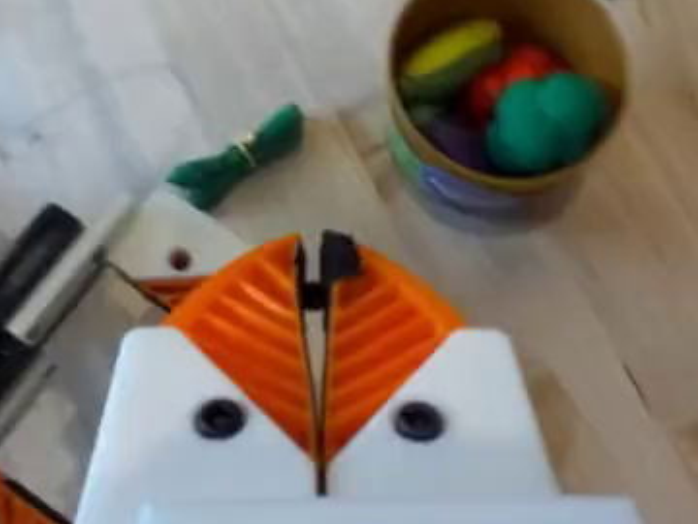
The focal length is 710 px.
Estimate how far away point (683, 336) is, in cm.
47.6
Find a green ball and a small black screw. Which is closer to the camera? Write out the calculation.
Green ball: pixel (555, 107), depth ≈ 40.2 cm
Small black screw: pixel (220, 416), depth ≈ 14.4 cm
Depths: 14.4 < 40.2
Answer: small black screw
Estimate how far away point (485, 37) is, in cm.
46.1
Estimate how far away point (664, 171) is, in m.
0.51
